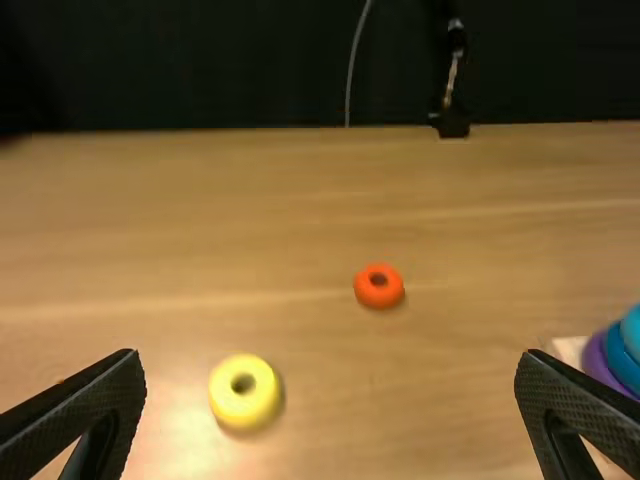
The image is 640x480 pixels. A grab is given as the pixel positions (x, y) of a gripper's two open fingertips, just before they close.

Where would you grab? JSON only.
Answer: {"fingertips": [[342, 287], [414, 299]]}

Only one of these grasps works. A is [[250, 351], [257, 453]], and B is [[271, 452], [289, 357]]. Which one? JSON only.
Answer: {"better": "A", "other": "slips"}

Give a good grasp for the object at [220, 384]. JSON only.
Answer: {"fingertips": [[197, 415], [293, 383]]}

